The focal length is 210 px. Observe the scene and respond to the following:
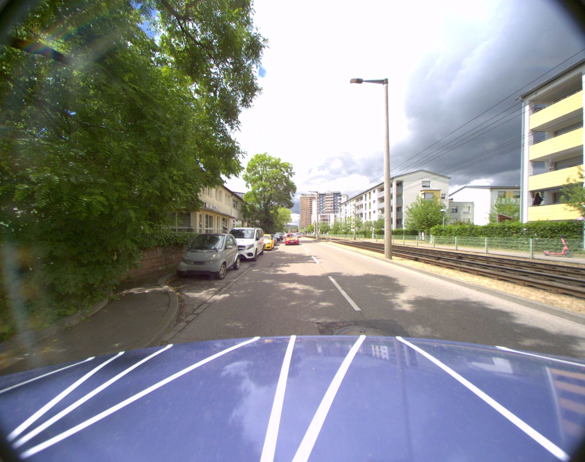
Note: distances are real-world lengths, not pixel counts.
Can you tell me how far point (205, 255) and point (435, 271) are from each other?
965 cm

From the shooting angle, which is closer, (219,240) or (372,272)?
(219,240)

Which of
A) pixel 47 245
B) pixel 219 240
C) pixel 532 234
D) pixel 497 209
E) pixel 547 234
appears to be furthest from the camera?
pixel 497 209

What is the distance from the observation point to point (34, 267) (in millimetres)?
2651

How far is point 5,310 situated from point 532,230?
25202 mm

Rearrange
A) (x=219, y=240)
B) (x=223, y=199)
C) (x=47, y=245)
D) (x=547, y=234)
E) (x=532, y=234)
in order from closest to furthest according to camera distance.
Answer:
(x=47, y=245), (x=219, y=240), (x=547, y=234), (x=532, y=234), (x=223, y=199)

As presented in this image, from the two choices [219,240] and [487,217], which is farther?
[487,217]

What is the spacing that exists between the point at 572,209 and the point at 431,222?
14.1 meters

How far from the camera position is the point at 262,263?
36.5 ft

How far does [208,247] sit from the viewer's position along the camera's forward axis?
27.4ft

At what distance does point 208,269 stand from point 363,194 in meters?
62.6

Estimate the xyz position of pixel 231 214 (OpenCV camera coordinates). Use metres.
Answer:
(-8.36, -2.49, 27.47)

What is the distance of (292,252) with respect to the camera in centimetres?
1689

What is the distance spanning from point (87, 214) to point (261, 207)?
3119 centimetres

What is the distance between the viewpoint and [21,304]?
340cm

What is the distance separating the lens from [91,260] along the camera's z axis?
3149 millimetres

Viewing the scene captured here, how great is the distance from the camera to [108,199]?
2.64 m

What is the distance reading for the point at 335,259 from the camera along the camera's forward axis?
40.8ft

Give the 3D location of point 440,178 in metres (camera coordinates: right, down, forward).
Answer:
(31.89, -11.84, 44.61)

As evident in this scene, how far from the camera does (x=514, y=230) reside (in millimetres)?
16660

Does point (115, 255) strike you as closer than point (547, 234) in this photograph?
Yes

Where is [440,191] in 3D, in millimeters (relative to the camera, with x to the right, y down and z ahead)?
(31188, -8915, 43583)

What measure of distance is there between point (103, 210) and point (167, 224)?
1717mm
